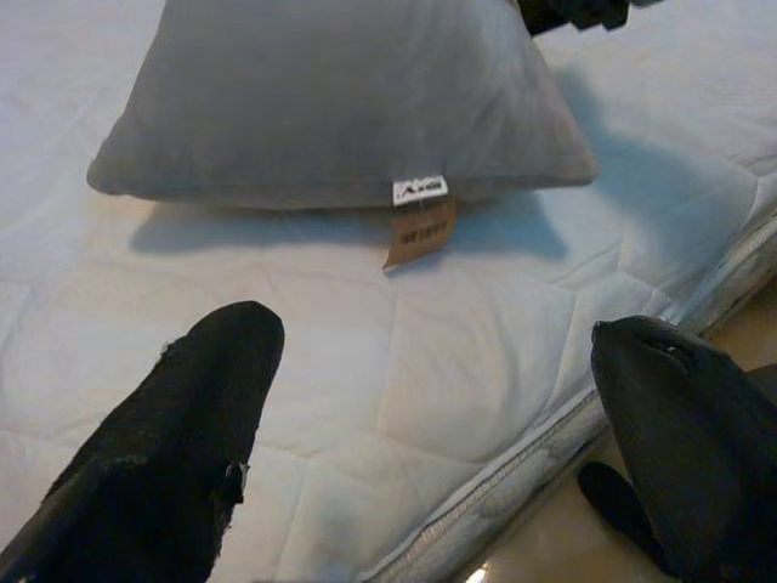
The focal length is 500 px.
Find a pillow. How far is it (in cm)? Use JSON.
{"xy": [341, 98], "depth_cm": 24.3}
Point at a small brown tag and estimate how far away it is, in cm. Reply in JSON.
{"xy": [419, 224], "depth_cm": 28.5}
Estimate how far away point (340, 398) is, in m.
0.275
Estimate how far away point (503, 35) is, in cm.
23.4
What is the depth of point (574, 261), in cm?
32.0
